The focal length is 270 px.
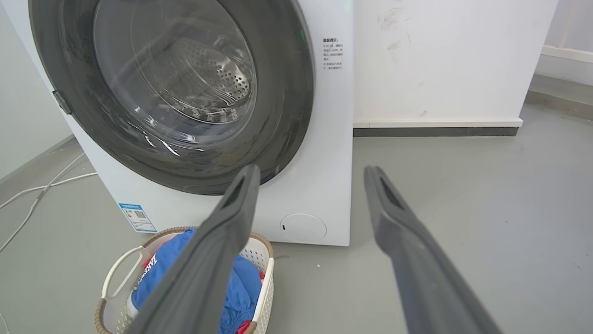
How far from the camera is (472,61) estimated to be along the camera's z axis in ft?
2.996

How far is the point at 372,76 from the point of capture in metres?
0.998

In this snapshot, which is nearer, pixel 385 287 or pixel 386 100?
pixel 385 287

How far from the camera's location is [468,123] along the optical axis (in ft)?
3.394

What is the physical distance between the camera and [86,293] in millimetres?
684

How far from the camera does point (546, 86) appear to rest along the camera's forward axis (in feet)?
4.111

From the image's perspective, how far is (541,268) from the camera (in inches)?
23.62

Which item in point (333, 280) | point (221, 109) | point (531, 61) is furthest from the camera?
point (531, 61)

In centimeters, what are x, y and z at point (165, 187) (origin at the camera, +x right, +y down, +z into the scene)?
(-31.5, 4.9, 65.0)

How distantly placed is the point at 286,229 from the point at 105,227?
625mm

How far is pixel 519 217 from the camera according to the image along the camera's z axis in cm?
72.3

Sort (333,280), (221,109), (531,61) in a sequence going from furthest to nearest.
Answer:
(531,61) → (333,280) → (221,109)

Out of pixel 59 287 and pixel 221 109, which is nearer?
pixel 221 109

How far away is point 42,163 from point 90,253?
715 millimetres

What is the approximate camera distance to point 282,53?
0.375 meters

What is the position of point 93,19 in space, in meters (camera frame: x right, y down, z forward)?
(-0.346, -0.251, 0.444)

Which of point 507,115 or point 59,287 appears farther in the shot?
point 507,115

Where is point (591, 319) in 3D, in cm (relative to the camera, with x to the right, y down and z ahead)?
(60.6, 31.6, 49.6)

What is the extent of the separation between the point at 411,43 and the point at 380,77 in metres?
0.153

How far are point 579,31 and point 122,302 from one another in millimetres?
1992

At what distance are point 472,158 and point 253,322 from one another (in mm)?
936

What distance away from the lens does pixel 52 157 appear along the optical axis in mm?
1229

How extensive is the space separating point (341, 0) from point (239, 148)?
298mm
